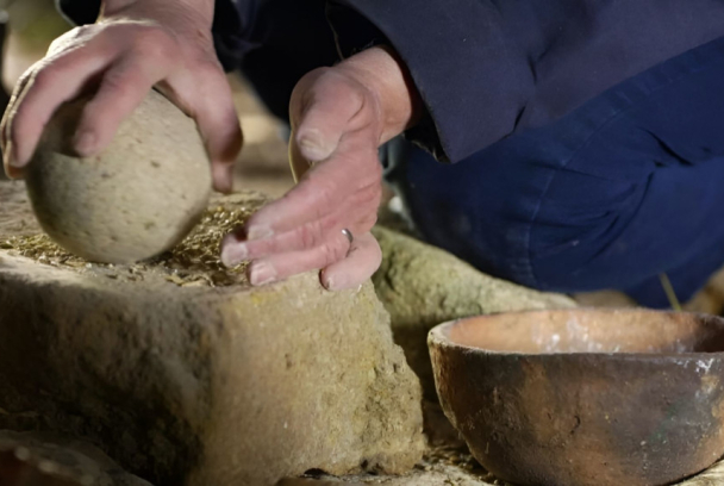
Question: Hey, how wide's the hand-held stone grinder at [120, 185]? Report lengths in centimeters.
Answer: 13.0

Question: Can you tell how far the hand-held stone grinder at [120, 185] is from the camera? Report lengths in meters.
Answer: 0.891

